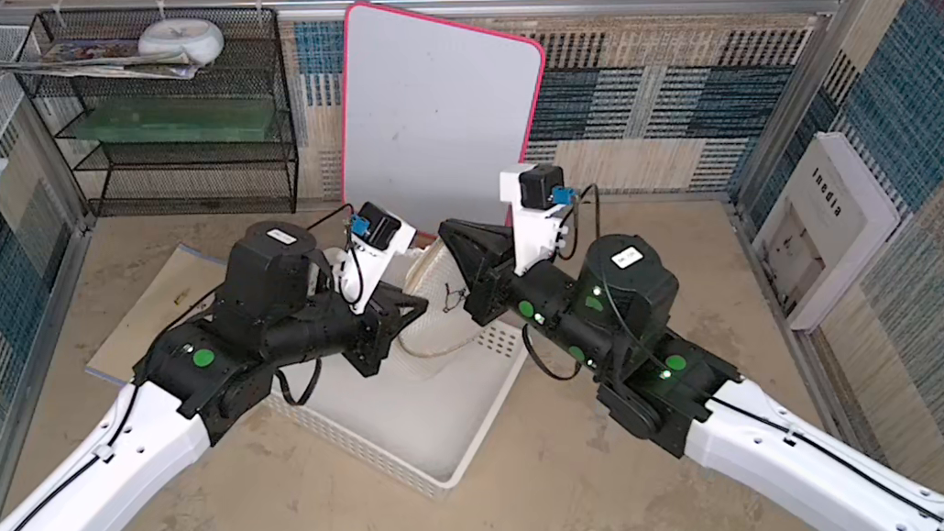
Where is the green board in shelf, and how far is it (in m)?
(106, 120), 1.005 m
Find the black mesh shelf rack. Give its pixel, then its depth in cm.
(151, 117), 100.9 cm
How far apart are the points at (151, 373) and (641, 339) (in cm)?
36.9
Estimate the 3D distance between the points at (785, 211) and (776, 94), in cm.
19.1
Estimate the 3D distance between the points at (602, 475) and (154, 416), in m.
0.657
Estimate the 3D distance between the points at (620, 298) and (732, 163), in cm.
84.8
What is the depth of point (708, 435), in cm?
51.1
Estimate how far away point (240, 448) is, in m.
0.948
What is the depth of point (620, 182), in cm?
125.1
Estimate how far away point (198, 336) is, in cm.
53.5
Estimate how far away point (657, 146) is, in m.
1.196
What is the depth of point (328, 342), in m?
0.606
